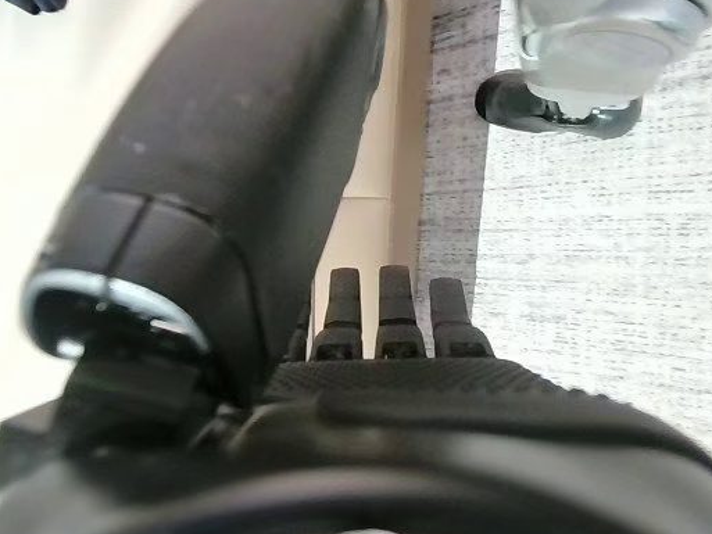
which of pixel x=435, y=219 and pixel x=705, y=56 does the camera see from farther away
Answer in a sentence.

Comparing pixel x=705, y=56 and pixel x=435, y=219, the more distant object is pixel x=435, y=219.

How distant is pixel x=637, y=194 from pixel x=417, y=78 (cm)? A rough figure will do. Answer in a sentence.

Between pixel x=417, y=78 and pixel x=637, y=194, the distance is 37cm.

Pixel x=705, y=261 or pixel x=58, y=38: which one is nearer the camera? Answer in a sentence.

Weighing pixel x=705, y=261 against pixel x=58, y=38 for camera distance, the nearer is pixel x=58, y=38.

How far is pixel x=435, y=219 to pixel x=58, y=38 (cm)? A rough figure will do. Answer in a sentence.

Measured in 3D, the distance from pixel x=435, y=219 to pixel x=58, y=38 is 60cm.

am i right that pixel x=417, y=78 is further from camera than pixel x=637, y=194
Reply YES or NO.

NO

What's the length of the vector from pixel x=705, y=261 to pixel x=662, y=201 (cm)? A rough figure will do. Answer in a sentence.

The direct distance between pixel x=705, y=261 and pixel x=662, y=201 works out to 10cm.

